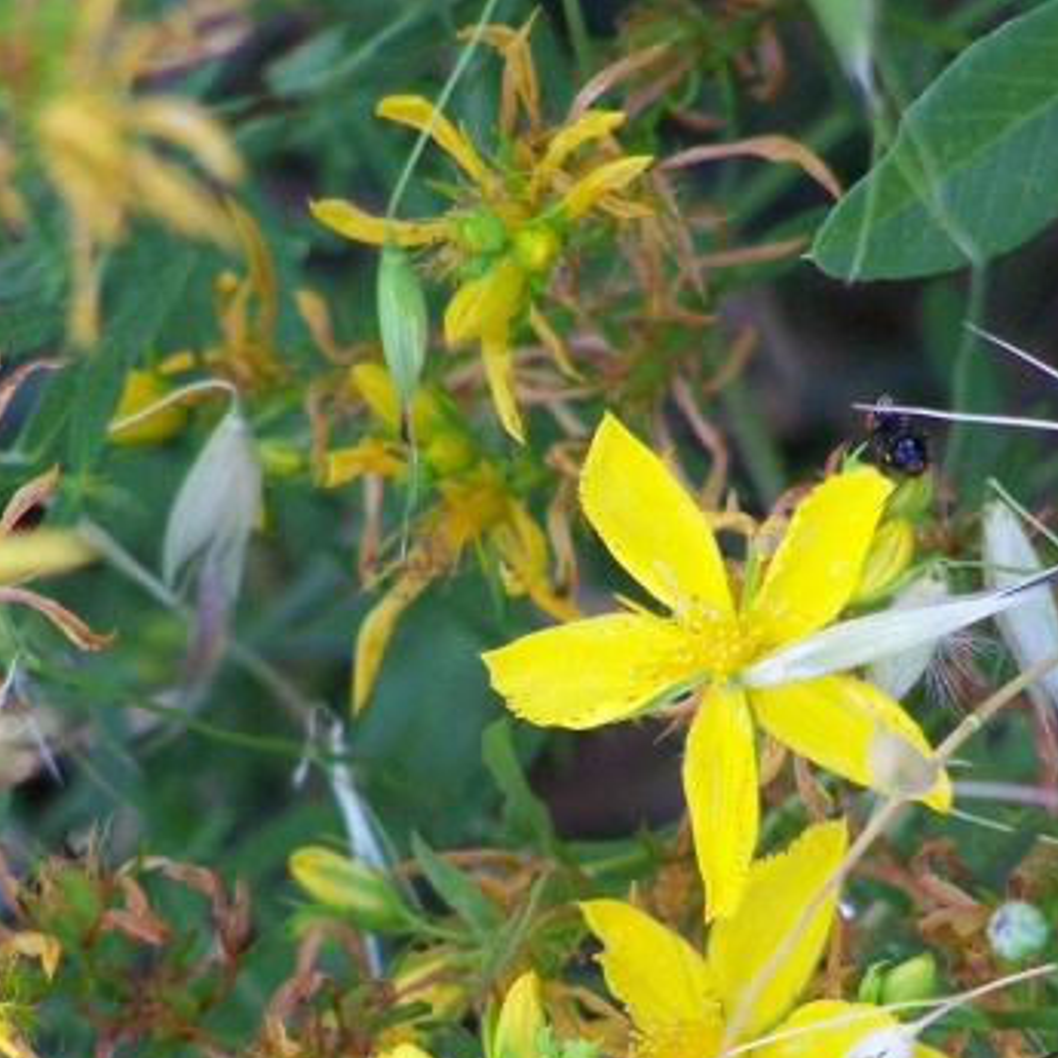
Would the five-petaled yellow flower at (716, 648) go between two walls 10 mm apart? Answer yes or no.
No
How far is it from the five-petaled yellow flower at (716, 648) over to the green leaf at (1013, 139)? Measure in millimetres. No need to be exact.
35 mm
